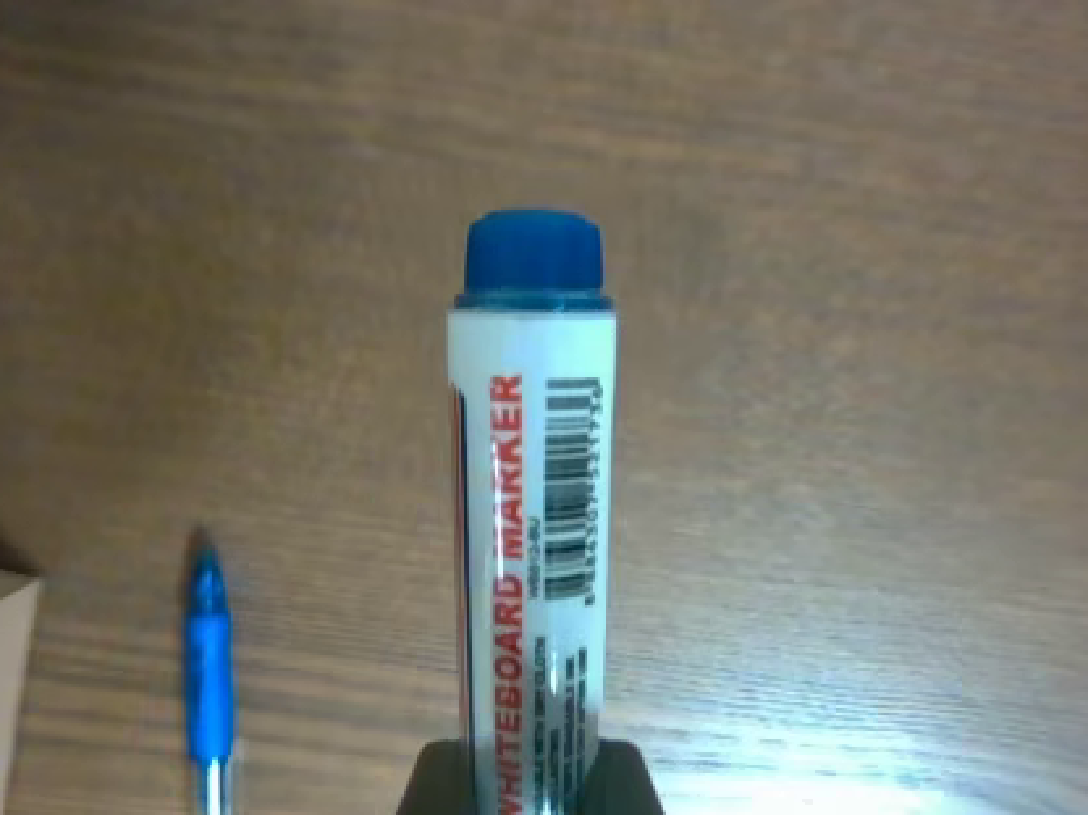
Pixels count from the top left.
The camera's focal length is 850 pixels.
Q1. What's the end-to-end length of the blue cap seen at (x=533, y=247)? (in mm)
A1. About 12 millimeters.

